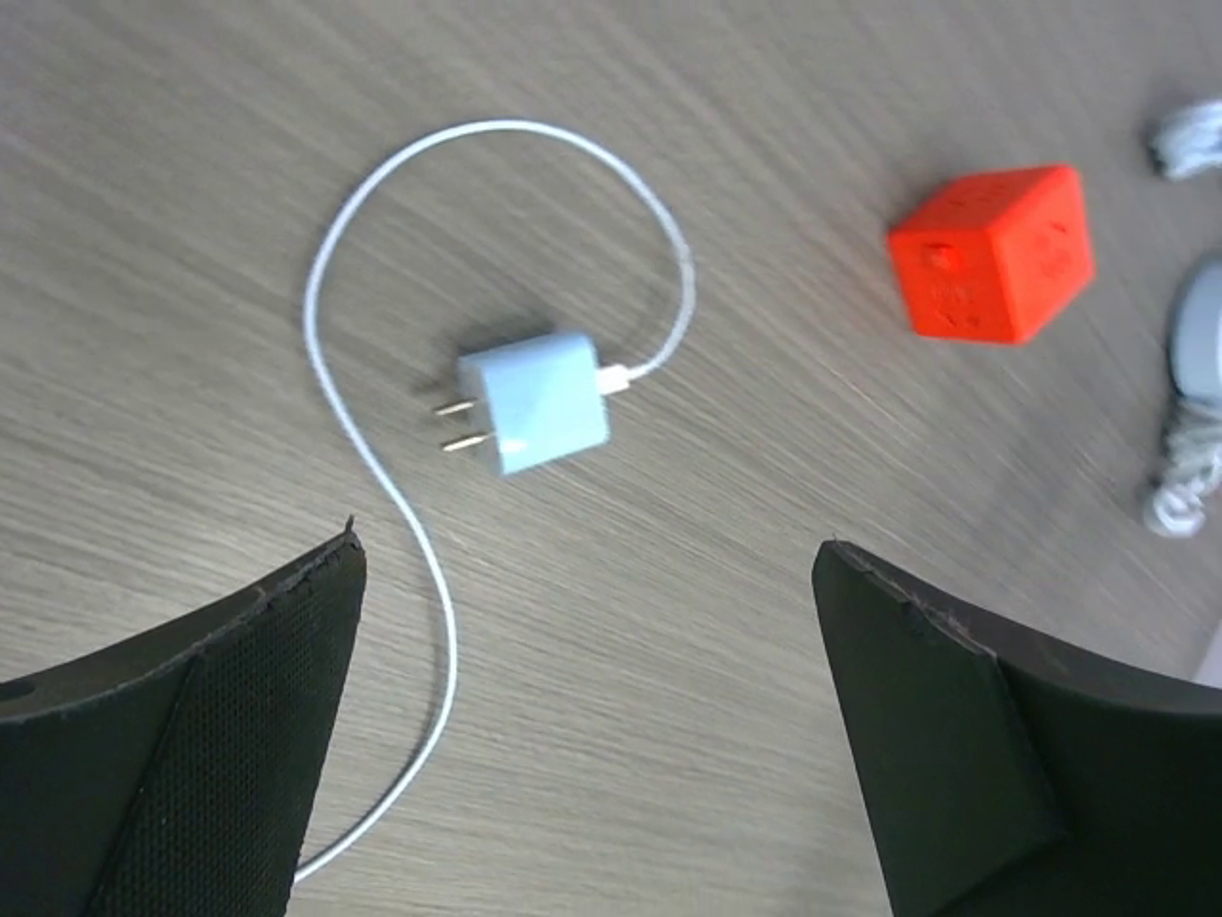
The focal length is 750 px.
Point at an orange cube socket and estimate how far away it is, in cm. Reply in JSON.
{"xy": [990, 256], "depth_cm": 32.2}
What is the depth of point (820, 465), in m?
0.37
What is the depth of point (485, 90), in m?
0.25
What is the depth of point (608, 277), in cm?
29.0
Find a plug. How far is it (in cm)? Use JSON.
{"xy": [531, 392], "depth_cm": 25.3}
